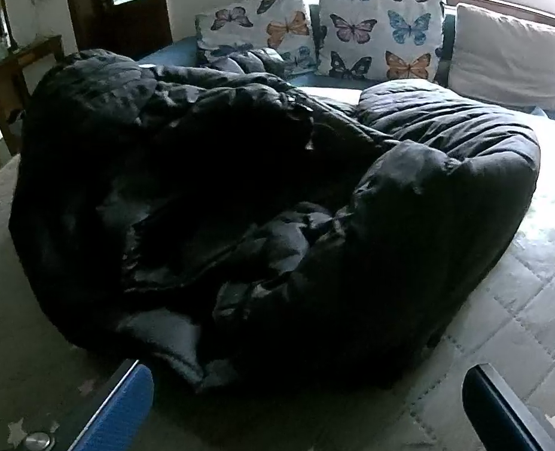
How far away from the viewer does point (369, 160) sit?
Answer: I'd say 226 millimetres.
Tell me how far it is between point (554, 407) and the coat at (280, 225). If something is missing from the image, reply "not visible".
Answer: Looks like 188 millimetres.
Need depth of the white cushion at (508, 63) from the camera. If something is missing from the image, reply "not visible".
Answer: Close to 1279 millimetres.
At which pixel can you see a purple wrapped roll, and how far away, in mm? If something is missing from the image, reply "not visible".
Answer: not visible
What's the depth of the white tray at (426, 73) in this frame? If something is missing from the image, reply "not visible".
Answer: not visible
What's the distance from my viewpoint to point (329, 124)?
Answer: Depth: 241 millimetres.
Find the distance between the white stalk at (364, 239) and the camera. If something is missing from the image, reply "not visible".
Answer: not visible
